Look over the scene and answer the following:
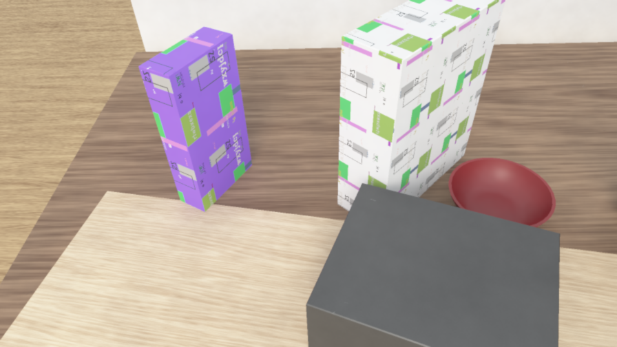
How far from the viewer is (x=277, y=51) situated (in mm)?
776

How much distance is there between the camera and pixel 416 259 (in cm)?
36.1

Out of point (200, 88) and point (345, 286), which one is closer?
point (345, 286)

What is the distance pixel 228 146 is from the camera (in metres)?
0.505

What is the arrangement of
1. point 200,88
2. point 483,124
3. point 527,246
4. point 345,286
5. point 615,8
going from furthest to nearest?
point 615,8 → point 483,124 → point 200,88 → point 527,246 → point 345,286

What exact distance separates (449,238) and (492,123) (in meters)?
0.296

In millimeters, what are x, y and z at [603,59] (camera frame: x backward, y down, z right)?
(-726, -181, 469)

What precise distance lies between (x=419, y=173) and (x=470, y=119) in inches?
3.92

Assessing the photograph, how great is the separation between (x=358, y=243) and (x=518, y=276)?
12.4 centimetres

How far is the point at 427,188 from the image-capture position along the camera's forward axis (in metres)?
0.523

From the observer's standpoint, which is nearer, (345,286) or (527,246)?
(345,286)

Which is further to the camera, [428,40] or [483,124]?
[483,124]

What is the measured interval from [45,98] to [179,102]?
6.978ft

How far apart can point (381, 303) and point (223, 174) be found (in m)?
0.252

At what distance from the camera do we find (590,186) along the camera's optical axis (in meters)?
0.521

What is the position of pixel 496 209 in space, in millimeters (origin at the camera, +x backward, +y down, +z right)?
(-493, 39, 203)

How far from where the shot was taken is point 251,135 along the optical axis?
1.994 ft

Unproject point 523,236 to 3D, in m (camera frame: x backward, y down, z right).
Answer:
(-0.375, 0.052, 0.176)

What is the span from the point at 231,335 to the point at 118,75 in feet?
7.286

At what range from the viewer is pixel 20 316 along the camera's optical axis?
419mm

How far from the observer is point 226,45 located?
443 mm

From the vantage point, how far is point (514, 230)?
0.379m

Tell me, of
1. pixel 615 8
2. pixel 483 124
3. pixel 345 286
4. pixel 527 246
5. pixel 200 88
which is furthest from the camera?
pixel 615 8
